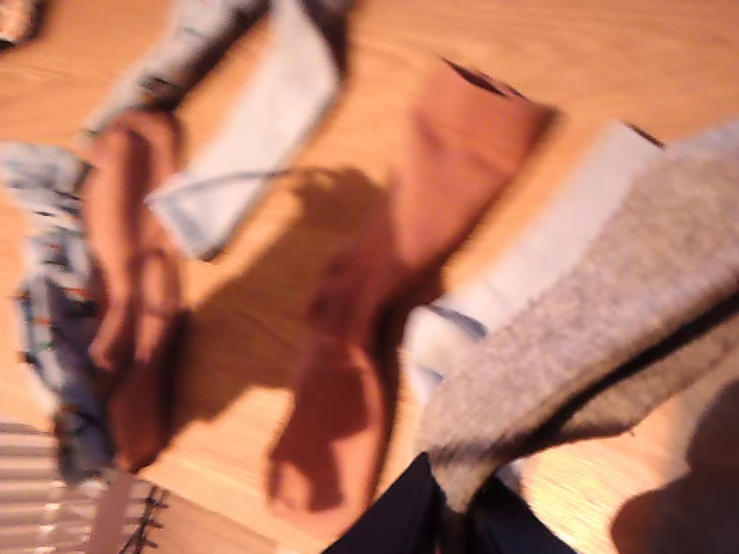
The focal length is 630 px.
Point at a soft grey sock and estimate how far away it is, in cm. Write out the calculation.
Pixel: (445, 328)
Endpoints: (406, 372), (648, 140)
Apparent size = sqrt((648 - 406)^2 + (372 - 140)^2) = 335 px
Actual size ≈ 14.9 cm
Depth = focal length * actual size / apparent size = 630 * 14.9 / 335 = 28.0 cm
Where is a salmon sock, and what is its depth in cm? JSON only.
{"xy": [476, 129], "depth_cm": 31.4}
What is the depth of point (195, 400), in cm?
39.8
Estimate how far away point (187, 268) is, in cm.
42.5
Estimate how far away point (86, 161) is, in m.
0.459
